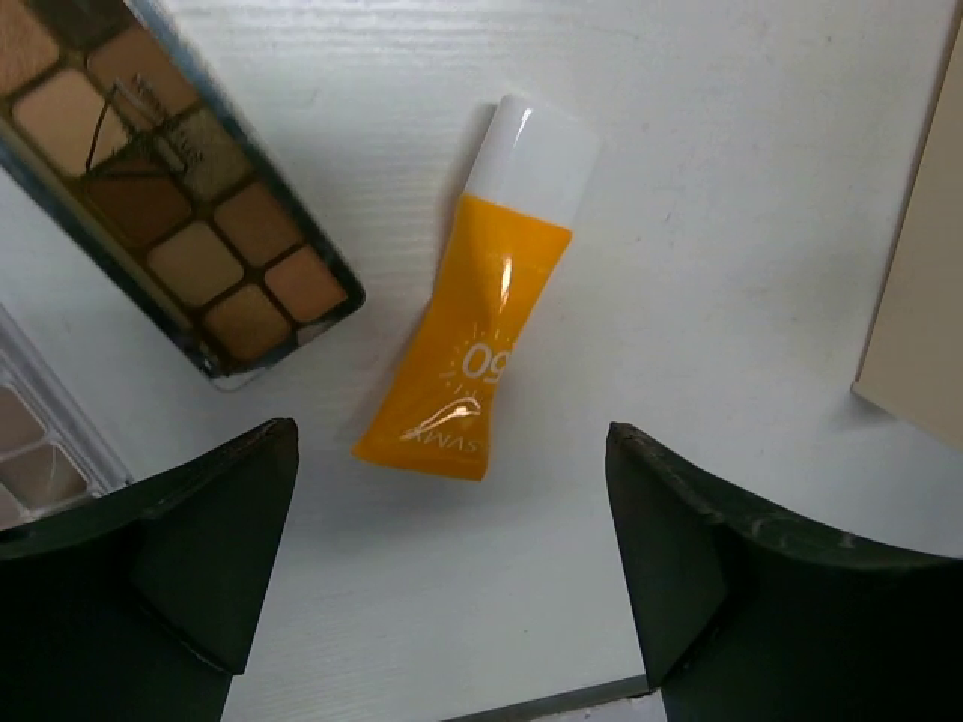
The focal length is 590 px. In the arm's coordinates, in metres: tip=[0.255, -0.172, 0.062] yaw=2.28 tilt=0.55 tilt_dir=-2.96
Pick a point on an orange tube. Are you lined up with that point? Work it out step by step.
Orange tube: pixel (474, 301)
Where the gripper would land: (426, 390)
Offset right in the picture: about 0.014 m
Offset up in the picture: about 0.026 m
Picture right, in the arm's axes = (cos(yaw), sin(yaw)) = (cos(2.28), sin(2.28)) = (-0.651, 0.759)
Picture up, in the arm's axes = (-sin(yaw), cos(yaw)) = (-0.759, -0.651)
Move = offset right * picture right + offset up * picture up = 0.014 * (-0.651, 0.759) + 0.026 * (-0.759, -0.651) = (-0.029, -0.006) m
Target = tip + move = (0.255, -0.172) + (-0.029, -0.006) = (0.226, -0.178) m
Length of the move = sqrt((-0.029)^2 + (-0.006)^2) = 0.030 m
Lined up (within 0.02 m)? 0.030 >= 0.02, so no
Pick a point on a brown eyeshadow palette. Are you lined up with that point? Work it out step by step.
Brown eyeshadow palette: pixel (166, 194)
Where the gripper would land: (426, 390)
Offset right in the picture: about -0.062 m
Offset up in the picture: about 0.055 m
Picture right, in the arm's axes = (cos(yaw), sin(yaw)) = (cos(2.28), sin(2.28)) = (-0.651, 0.759)
Picture up, in the arm's axes = (-sin(yaw), cos(yaw)) = (-0.759, -0.651)
Move = offset right * picture right + offset up * picture up = -0.062 * (-0.651, 0.759) + 0.055 * (-0.759, -0.651) = (-0.001, -0.083) m
Target = tip + move = (0.255, -0.172) + (-0.001, -0.083) = (0.254, -0.255) m
Length of the move = sqrt((-0.001)^2 + (-0.083)^2) = 0.083 m
Lined up (within 0.02 m)? 0.083 >= 0.02, so no
